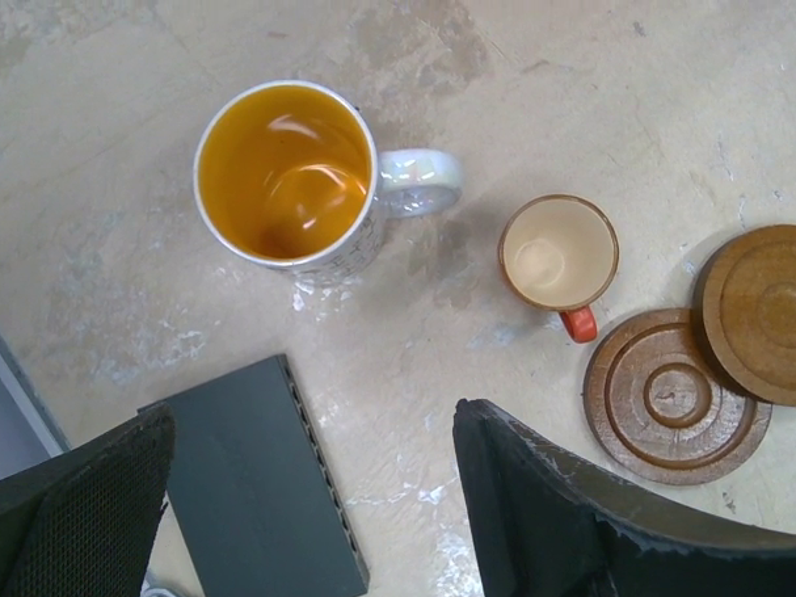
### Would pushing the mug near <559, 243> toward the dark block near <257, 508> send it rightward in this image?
no

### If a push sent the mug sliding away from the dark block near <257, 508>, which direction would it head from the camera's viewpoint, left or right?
right

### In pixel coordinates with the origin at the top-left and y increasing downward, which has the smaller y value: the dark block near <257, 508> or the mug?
the mug

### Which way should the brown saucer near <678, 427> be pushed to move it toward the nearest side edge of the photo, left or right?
right

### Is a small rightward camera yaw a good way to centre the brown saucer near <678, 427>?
yes

